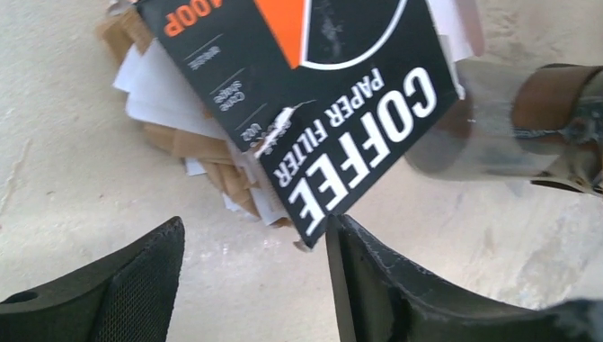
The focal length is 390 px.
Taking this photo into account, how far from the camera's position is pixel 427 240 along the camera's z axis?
0.32 m

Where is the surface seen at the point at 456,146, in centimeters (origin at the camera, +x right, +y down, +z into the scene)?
(10.8, -1.7, 27.3)

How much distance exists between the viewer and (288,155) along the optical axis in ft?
0.55

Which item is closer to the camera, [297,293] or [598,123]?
[598,123]

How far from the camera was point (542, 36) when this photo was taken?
0.36 metres

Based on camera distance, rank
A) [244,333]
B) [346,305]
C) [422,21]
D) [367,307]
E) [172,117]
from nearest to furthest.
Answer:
1. [367,307]
2. [346,305]
3. [172,117]
4. [422,21]
5. [244,333]

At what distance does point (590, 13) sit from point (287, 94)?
399mm

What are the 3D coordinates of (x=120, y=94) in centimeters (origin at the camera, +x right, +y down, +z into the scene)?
(-8.7, -3.6, 17.9)

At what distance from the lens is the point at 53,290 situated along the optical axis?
0.248 feet

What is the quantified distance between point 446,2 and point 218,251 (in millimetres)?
188

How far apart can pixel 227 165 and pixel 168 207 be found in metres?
0.04

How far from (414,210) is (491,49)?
0.15 metres

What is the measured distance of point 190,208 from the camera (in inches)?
8.21

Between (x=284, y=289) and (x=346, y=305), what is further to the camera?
(x=284, y=289)

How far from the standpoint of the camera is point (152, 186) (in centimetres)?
19.6

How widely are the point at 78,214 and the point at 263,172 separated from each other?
9.5 centimetres

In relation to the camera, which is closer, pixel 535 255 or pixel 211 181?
pixel 211 181

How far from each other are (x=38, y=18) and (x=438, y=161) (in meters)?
0.26

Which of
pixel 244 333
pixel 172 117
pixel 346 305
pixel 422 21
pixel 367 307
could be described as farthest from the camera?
pixel 244 333

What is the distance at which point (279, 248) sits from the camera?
0.24m

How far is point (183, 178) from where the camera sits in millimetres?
204

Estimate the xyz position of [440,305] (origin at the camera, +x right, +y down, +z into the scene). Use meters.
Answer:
(0.024, 0.023, 0.069)

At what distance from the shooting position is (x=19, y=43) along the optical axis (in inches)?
6.08
